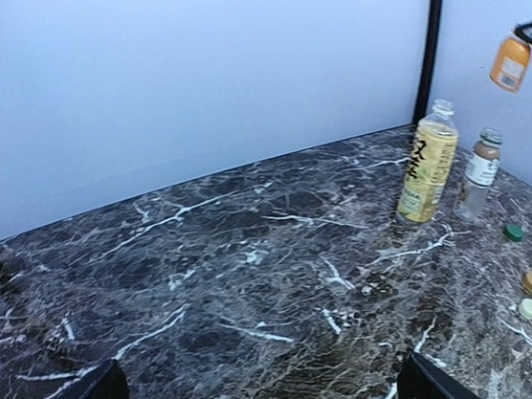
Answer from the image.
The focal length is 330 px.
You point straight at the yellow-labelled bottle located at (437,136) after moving 9.8 inches to the right and 0.4 inches up.
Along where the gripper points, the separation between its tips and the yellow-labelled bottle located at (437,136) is 13.7 inches.
